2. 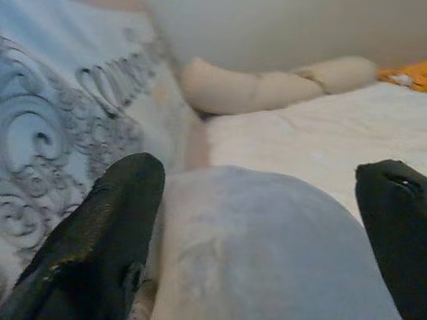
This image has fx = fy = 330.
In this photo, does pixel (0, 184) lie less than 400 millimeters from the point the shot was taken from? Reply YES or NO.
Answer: YES
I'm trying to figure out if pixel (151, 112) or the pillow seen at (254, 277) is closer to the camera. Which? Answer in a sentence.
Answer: I'd say the pillow seen at (254, 277).
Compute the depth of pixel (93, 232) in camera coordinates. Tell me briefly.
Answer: Depth: 64 millimeters.
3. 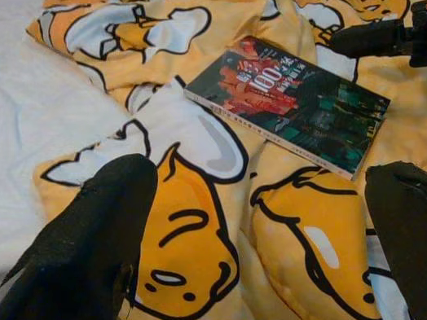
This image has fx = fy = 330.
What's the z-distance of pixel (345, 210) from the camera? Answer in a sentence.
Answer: It's roughly 270 millimeters from the lens.
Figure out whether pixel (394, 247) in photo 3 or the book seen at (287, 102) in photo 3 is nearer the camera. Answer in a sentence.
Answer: Pixel (394, 247) in photo 3 is closer to the camera.
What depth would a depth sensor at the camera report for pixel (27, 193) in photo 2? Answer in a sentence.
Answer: I'd say 185 millimeters.
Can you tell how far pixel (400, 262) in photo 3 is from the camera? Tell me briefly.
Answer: Around 81 millimeters.
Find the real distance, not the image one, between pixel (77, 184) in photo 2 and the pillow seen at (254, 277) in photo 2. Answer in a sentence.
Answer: The distance is about 136 millimeters.
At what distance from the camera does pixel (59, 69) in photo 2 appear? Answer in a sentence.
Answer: I'd say 279 millimeters.
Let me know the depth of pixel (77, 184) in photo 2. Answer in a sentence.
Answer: Its depth is about 237 millimeters.
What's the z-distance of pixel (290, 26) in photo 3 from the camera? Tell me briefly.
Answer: Estimated at 426 millimeters.
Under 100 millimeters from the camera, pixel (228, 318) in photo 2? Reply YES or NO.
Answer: NO
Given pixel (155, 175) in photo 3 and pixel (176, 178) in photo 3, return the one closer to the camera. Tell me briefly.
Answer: Pixel (155, 175) in photo 3, it seems.
